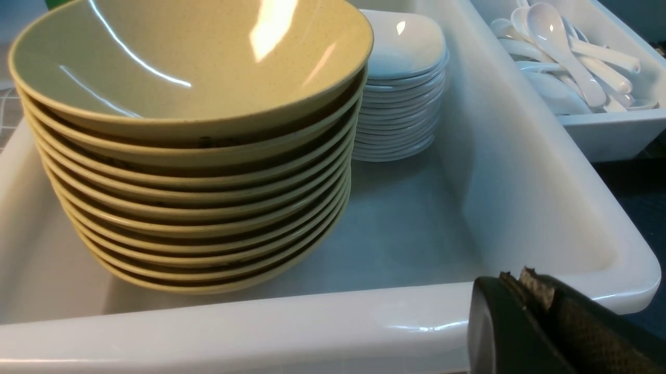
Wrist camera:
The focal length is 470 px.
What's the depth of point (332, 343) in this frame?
8.6 inches from the camera.
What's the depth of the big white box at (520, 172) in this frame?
14.3 inches from the camera.
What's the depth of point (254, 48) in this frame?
14.9 inches from the camera.
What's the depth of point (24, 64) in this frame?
11.0 inches from the camera.
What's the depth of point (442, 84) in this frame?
18.0 inches from the camera.
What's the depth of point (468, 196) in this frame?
17.8 inches from the camera.
